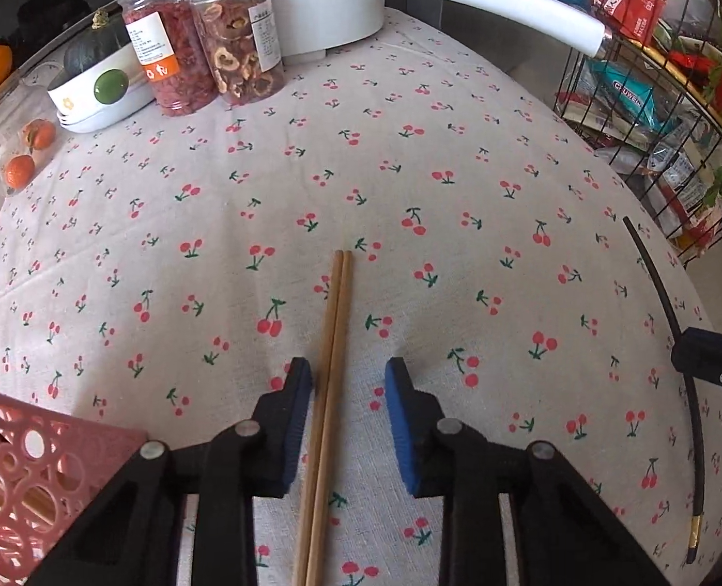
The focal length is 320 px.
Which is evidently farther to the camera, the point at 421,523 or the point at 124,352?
the point at 124,352

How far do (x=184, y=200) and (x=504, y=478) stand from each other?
0.205 m

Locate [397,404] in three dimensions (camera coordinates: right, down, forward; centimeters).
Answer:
(1.2, 3.5, 9.5)

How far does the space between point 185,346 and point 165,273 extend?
45 millimetres

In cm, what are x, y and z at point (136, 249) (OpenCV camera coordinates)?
(-13.2, -2.6, 15.2)

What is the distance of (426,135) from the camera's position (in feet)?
0.622

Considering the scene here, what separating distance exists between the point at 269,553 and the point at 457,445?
3.62 inches

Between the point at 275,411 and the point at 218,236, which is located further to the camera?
the point at 218,236

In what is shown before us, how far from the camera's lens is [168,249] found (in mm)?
152

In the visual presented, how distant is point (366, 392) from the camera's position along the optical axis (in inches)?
4.87

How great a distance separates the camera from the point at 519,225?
0.160m

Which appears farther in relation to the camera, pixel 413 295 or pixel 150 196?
pixel 150 196

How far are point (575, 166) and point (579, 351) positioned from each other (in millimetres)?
144

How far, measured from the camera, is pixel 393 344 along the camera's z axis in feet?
0.434

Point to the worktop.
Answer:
(464, 134)

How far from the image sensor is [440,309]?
13.9 cm

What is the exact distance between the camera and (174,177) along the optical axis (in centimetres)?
17.5

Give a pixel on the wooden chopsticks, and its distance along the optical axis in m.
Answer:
(332, 356), 0.129 m

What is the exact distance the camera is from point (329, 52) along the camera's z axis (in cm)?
24.8
